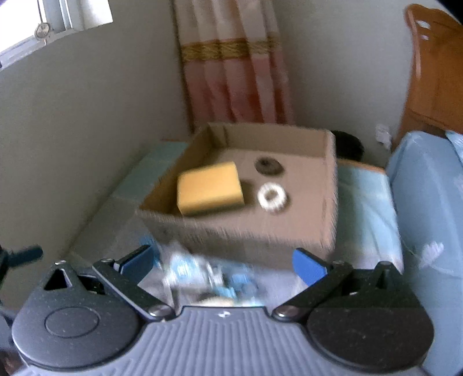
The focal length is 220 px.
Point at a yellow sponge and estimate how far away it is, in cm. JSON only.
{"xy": [213, 187], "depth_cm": 32.9}
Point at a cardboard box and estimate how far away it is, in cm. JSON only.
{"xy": [246, 234], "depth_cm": 22.6}
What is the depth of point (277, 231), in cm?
29.7
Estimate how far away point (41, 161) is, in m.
0.277
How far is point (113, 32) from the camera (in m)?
0.338
